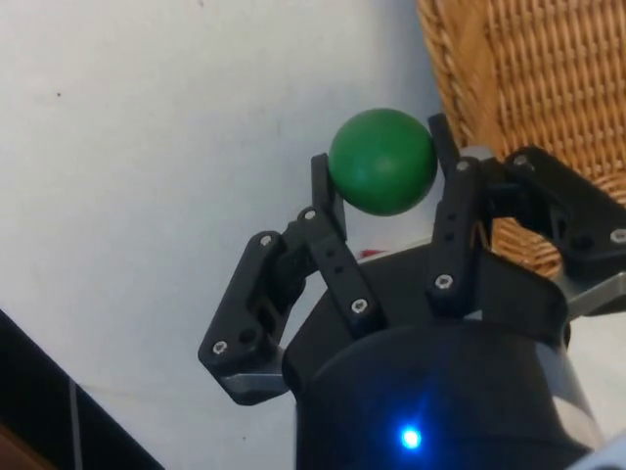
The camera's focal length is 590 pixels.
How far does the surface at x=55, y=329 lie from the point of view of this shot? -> 535 mm
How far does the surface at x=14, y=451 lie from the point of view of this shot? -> 758 mm
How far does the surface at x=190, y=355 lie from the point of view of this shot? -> 546 mm
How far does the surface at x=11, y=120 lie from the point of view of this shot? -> 391 mm
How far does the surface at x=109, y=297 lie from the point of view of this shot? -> 500 mm
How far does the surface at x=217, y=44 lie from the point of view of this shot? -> 343 mm
